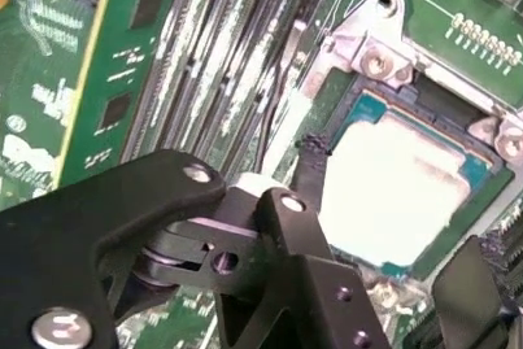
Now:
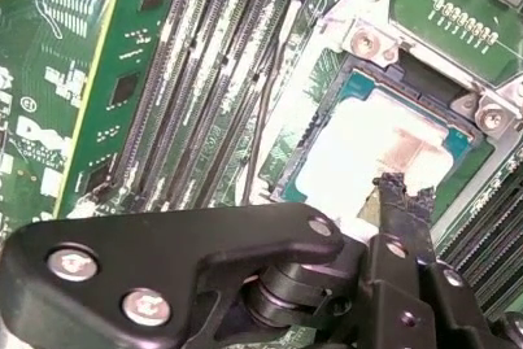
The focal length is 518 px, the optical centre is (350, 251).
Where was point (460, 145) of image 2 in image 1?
[477, 172]
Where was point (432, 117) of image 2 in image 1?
[448, 142]
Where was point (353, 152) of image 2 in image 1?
[362, 178]
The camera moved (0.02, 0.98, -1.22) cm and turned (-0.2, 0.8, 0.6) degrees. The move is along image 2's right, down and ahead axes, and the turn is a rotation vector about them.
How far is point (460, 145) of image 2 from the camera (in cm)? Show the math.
In image 1: (477, 172)
Lens distortion: small
Without the rotation = (477, 172) rotated by (0.2, -0.8, -0.6) degrees = (469, 169)
Shift in y = 169 − 145 = 24 px
Pixels from centre = 169 − 251 = -82 px
Depth = (focal length × move down − pixels from centre × move ahead) ÷ shift = (518 × 0.98 − (-82) × (-1.22)) ÷ 24 = (507.64 − 100.04) ÷ 24 = 407.6 ÷ 24 = 17.0 cm
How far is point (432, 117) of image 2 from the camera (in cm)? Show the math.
In image 1: (448, 142)
Lens distortion: small
Without the rotation = (448, 142) rotated by (0.2, -0.8, -0.6) degrees = (439, 139)
Shift in y = 139 − 117 = 22 px
Pixels from centre = 139 − 251 = -112 px
Depth = (focal length × move down − pixels from centre × move ahead) ÷ shift = (518 × 0.98 − (-112) × (-1.22)) ÷ 22 = (507.64 − 136.64) ÷ 22 = 371 ÷ 22 = 16.9 cm
